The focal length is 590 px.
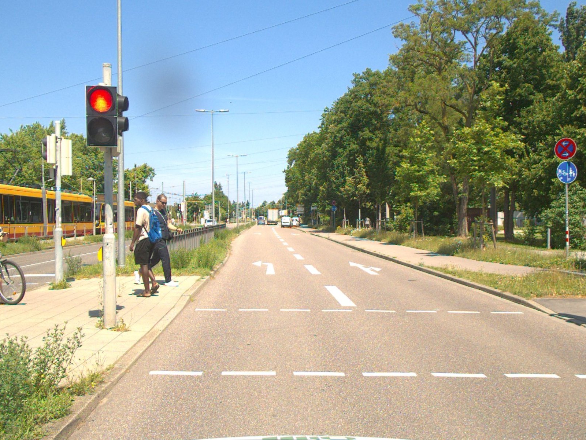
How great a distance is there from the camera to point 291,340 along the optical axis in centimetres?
735

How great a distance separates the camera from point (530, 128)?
1368 inches

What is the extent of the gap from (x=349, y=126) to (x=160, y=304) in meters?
53.2

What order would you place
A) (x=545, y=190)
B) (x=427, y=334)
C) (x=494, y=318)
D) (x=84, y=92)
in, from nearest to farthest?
(x=84, y=92), (x=427, y=334), (x=494, y=318), (x=545, y=190)

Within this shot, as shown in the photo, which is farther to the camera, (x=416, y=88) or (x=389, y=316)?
(x=416, y=88)

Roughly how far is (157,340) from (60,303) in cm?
325

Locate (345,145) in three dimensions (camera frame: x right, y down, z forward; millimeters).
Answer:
(5292, -7146, 59739)

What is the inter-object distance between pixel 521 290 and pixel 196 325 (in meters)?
6.63

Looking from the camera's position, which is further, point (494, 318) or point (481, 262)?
point (481, 262)

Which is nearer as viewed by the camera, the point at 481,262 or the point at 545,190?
the point at 481,262

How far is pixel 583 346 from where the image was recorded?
7.34 metres

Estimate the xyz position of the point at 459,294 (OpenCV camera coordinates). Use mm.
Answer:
(3351, 1435, 11983)

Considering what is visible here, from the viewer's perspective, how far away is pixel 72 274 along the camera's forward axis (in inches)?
586

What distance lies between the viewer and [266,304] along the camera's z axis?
10.3 m

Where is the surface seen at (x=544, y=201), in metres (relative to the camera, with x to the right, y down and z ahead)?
(13.78, -0.96, 32.80)

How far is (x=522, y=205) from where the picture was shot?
32541 millimetres

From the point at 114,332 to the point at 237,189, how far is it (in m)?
64.0

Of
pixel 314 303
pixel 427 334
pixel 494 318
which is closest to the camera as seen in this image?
pixel 427 334

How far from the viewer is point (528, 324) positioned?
8808mm

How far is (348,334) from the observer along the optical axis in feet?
25.5

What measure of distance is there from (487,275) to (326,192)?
183ft

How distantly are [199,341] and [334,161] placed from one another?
67.3m

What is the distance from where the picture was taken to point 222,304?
10.4 metres
